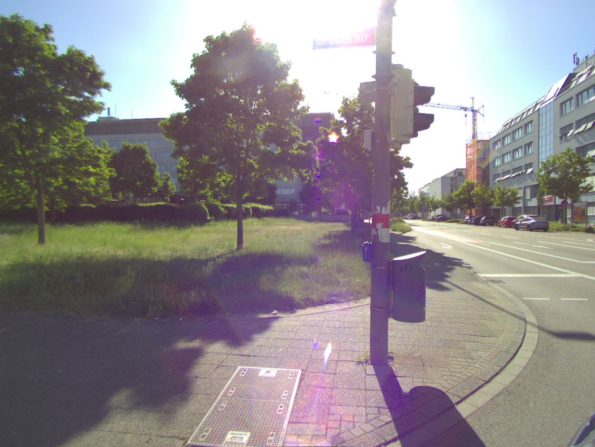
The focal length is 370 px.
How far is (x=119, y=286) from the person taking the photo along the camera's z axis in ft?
23.1

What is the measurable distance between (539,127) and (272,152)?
2417 inches

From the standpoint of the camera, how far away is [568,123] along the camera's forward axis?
50465mm

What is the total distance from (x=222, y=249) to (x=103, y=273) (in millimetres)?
9368

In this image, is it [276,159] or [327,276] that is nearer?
[327,276]

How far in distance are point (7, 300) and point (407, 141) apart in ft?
22.5

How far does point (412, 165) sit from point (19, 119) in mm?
20144

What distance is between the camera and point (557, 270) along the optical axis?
10.7 meters

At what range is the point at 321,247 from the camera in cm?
1306

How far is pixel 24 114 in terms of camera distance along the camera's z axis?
1490cm

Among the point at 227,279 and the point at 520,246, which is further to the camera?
the point at 520,246

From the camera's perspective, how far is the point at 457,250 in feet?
56.4

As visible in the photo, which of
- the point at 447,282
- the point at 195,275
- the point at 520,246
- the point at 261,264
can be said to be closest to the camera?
the point at 195,275

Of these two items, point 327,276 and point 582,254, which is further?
point 582,254

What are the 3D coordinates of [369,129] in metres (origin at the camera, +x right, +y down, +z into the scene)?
(0.80, -1.00, 4.04)

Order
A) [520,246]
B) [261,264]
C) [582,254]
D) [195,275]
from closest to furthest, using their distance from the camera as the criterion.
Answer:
[195,275] → [261,264] → [582,254] → [520,246]

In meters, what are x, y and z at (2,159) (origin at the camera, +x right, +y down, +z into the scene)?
(-13.85, -2.91, 18.10)

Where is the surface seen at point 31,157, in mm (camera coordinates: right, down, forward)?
(-10437, -2502, 15039)

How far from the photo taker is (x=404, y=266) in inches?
438

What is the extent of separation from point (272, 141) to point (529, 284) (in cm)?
1062

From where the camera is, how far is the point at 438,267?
36.0 feet

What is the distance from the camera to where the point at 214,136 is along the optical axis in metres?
14.4

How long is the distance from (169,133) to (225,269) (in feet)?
30.3
